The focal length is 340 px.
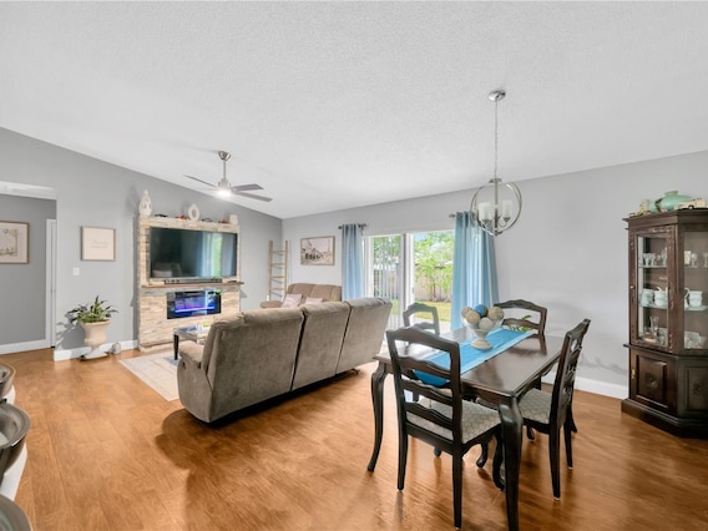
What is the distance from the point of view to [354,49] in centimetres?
232

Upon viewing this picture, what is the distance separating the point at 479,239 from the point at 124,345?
229 inches

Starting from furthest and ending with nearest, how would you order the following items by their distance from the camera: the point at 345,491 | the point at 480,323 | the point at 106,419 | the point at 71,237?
the point at 71,237
the point at 106,419
the point at 480,323
the point at 345,491

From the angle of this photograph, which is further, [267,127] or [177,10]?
[267,127]

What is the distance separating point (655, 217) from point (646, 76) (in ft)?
4.17

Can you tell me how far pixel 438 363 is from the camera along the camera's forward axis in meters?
2.21

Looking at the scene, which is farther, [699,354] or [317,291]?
[317,291]

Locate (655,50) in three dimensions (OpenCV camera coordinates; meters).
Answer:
(1.81, -1.29, 1.99)

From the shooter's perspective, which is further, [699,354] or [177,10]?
[699,354]

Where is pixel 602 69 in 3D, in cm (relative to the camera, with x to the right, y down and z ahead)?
(163, -128, 218)

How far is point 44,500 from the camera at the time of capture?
6.91 ft

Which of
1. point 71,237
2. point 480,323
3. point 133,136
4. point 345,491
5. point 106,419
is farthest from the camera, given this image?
point 71,237

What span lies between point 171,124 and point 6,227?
141 inches

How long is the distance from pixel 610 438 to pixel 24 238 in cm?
789

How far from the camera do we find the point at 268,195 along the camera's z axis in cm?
611

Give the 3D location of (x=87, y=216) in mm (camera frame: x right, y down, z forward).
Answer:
(-4109, -762, 5384)

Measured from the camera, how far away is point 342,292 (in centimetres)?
627

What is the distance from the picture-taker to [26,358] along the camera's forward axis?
16.8ft

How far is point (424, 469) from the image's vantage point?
7.85ft

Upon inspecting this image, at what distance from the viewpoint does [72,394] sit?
377 centimetres

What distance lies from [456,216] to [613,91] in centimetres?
233

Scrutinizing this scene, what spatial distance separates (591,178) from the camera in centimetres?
362

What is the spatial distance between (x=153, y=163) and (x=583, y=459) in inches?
251
